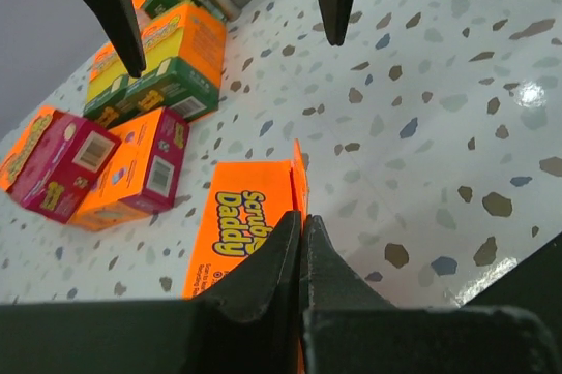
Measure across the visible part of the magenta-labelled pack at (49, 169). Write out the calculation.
Actual size ≈ 9.9 cm
Endpoints: (24, 207), (84, 119)
Size in pixels = √((84 - 24)² + (207 - 119)²) = 107 px
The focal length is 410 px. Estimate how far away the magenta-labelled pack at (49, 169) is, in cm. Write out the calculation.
Depth = focal length · actual size / size in pixels = 410 · 9.9 / 107 = 37.9 cm
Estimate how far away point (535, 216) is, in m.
0.233
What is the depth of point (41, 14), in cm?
66.0
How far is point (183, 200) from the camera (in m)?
0.396
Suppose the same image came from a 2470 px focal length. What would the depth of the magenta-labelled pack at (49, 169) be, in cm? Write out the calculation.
Depth = focal length · actual size / size in pixels = 2470 · 9.9 / 107 = 228.5 cm
